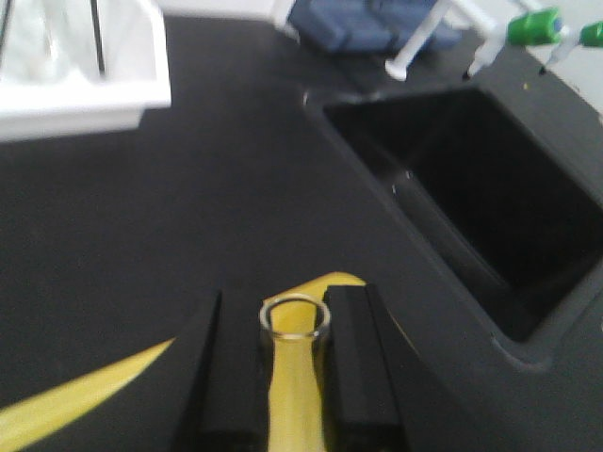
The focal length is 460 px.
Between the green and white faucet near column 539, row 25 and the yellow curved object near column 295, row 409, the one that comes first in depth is the yellow curved object.
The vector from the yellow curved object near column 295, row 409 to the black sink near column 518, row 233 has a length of 967 millimeters.
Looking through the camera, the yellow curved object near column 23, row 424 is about 256 millimeters away.
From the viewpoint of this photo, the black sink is 955 millimeters away.
